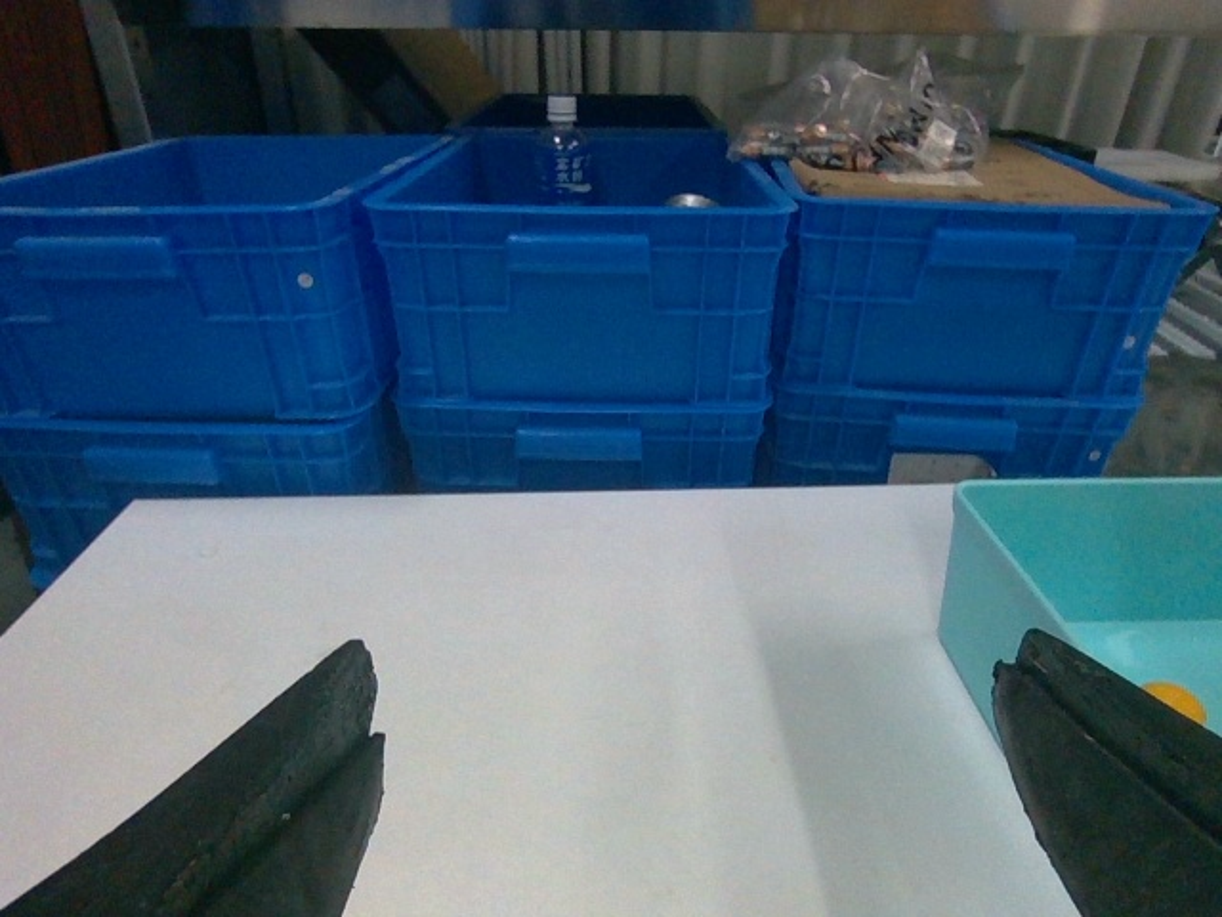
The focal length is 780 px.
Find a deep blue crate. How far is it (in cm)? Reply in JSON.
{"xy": [957, 297], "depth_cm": 61.9}
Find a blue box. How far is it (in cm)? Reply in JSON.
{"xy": [1041, 533], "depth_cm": 44.1}
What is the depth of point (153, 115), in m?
0.911
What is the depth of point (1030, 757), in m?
0.096
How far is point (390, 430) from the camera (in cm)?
65.7
